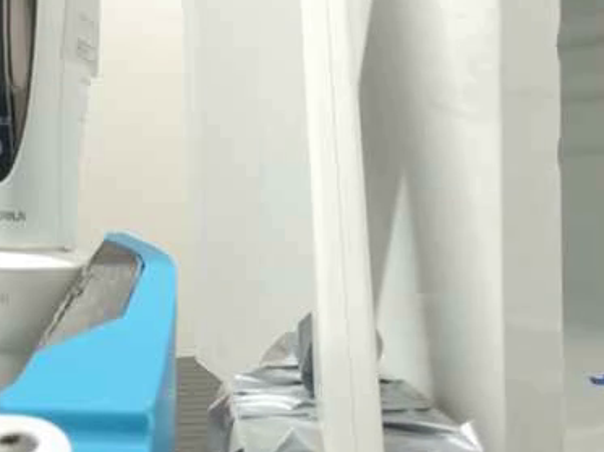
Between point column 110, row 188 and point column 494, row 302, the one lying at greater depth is point column 110, row 188.
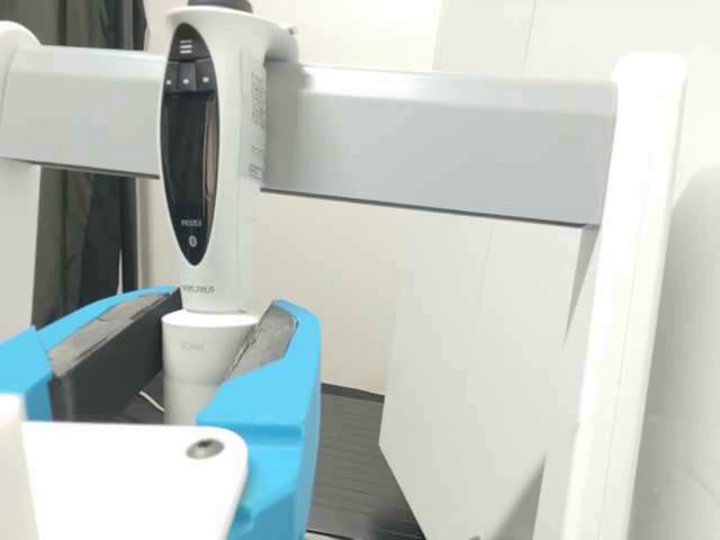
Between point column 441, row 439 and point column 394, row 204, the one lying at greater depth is point column 441, row 439.
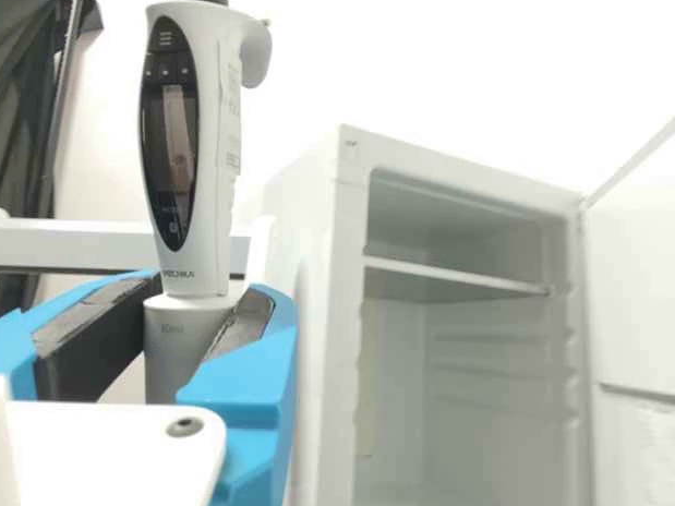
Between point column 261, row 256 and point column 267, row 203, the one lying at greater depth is point column 267, row 203.
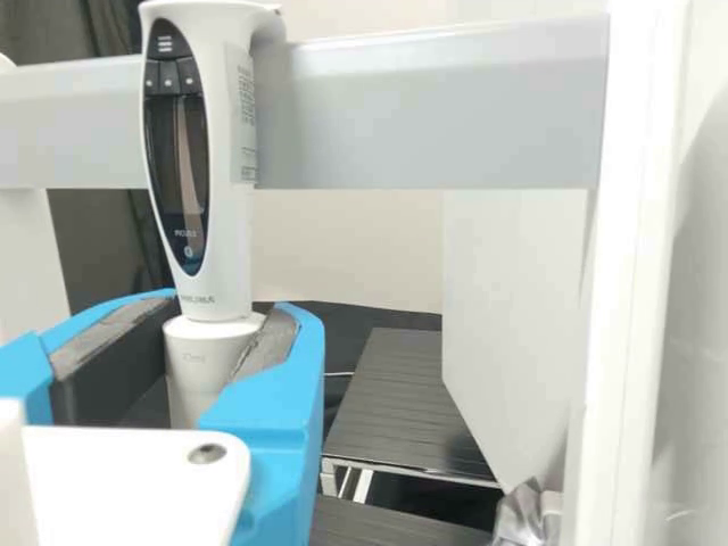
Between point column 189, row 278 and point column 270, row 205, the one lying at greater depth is point column 270, row 205.
